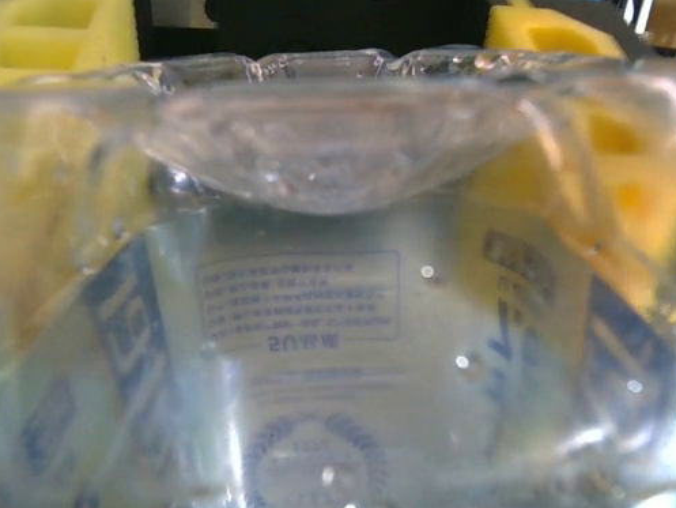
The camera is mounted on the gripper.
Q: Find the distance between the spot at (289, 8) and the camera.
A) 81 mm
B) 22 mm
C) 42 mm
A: A
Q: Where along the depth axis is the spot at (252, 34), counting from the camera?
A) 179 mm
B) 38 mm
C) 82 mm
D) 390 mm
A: C
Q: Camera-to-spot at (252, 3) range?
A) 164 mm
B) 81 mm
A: B
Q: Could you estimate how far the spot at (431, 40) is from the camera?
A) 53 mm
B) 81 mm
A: B
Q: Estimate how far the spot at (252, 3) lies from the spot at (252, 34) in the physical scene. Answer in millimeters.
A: 4 mm
